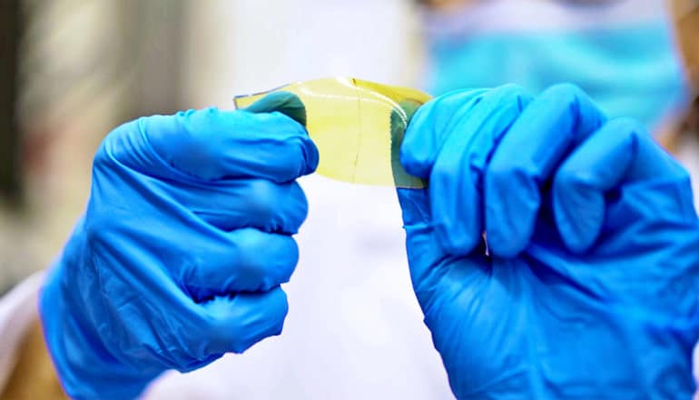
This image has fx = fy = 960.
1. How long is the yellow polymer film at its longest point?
72 millimetres
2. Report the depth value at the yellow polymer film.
342 millimetres
